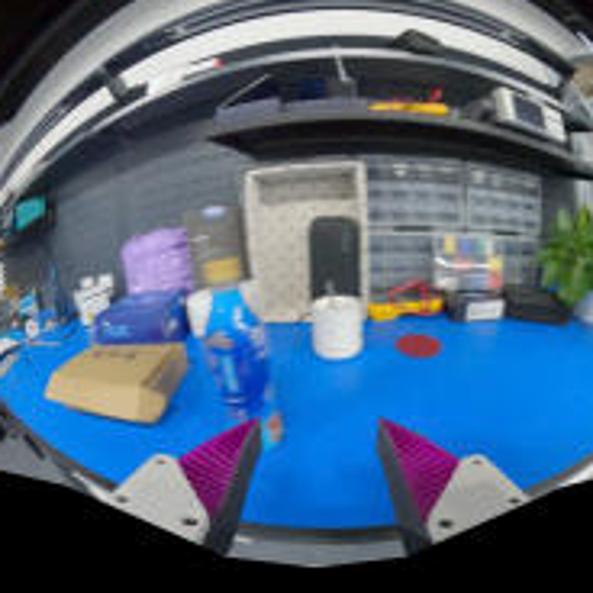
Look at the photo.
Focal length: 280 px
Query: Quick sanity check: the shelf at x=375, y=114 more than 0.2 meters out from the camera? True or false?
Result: true
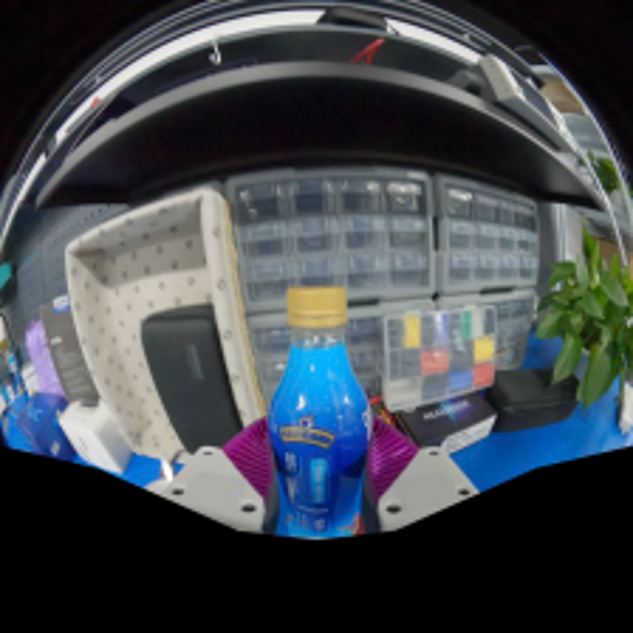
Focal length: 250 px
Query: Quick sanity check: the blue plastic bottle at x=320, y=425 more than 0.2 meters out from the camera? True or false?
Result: false
